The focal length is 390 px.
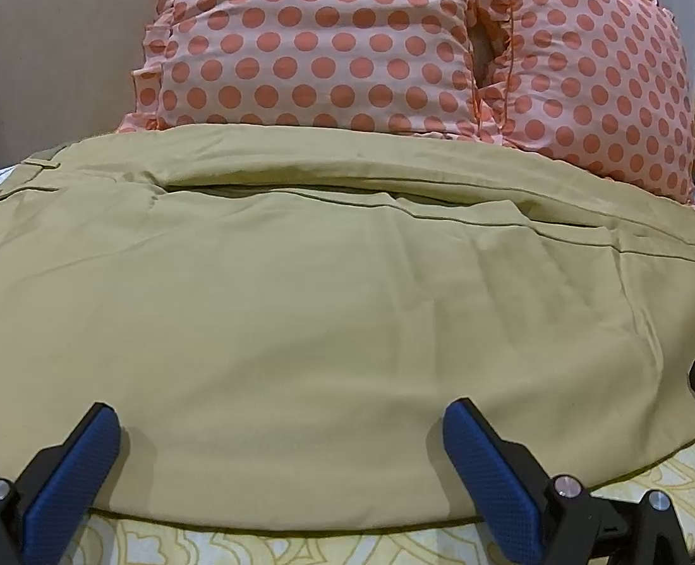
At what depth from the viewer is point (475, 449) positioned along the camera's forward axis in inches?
3.55

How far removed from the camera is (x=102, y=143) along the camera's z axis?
35.7 cm

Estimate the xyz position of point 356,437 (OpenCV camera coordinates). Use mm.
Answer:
(4, 45, 108)

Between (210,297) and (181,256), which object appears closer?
(210,297)

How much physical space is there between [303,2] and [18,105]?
56.6cm

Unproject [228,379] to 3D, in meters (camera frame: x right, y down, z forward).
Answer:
(-0.039, 0.032, 0.120)

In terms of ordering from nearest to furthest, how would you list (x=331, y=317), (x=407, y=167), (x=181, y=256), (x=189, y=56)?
1. (x=331, y=317)
2. (x=181, y=256)
3. (x=407, y=167)
4. (x=189, y=56)

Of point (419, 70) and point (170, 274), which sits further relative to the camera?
point (419, 70)

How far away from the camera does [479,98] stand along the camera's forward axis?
0.474 meters

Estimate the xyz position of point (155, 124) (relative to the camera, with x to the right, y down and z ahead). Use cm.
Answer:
(-25.1, -22.0, 44.5)

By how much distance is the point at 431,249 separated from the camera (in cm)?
20.4

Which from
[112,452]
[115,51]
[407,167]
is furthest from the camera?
[115,51]

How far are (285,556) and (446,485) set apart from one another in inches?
1.90

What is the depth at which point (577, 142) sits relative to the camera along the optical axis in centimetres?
44.3

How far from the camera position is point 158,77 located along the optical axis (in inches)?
17.10

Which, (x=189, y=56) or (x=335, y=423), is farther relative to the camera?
(x=189, y=56)

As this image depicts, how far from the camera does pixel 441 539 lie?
83mm

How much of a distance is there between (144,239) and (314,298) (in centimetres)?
10.4

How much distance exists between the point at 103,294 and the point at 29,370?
0.052m

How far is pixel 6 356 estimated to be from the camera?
0.339 ft

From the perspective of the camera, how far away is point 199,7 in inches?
14.94

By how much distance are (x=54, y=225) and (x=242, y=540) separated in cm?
21.8

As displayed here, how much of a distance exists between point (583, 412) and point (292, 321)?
0.393ft
